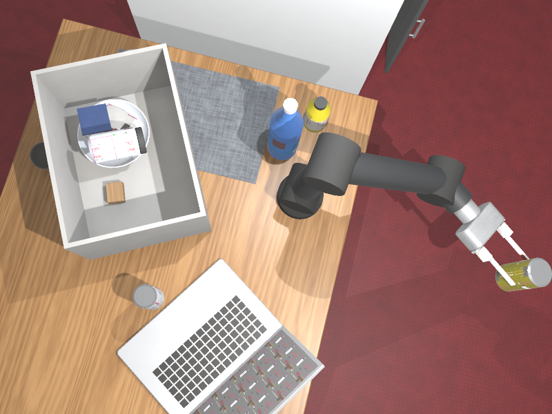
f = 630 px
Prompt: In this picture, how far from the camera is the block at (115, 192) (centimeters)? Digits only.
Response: 152

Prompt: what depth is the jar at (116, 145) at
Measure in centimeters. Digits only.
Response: 139

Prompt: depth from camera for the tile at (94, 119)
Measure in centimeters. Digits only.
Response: 148

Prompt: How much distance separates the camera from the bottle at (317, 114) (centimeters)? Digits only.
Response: 149

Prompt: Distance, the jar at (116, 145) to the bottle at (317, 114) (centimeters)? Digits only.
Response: 47

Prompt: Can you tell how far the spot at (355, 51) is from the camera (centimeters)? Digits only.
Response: 207

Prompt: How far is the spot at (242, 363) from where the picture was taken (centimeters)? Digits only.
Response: 147

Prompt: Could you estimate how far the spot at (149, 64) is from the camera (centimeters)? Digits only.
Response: 145

